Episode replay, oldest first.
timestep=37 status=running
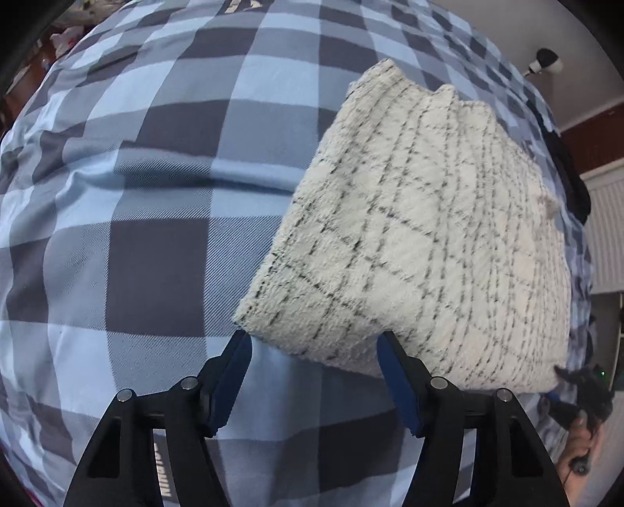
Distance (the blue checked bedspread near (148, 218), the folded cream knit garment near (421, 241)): 18.2cm.
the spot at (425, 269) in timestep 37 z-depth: 14.1cm.
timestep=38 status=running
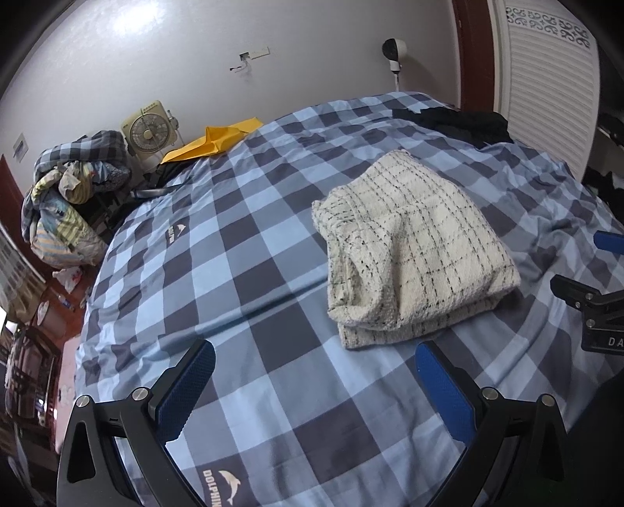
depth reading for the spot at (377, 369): 25.5cm.
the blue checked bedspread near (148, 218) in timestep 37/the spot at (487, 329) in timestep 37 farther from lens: The spot at (487, 329) in timestep 37.
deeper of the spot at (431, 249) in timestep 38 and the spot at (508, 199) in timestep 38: The spot at (508, 199) in timestep 38.
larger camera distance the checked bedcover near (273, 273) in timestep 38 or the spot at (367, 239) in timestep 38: The checked bedcover near (273, 273) in timestep 38.
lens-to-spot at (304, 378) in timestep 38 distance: 26.6cm.
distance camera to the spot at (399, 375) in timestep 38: 24.6cm.
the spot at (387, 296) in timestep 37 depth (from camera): 13.1cm.
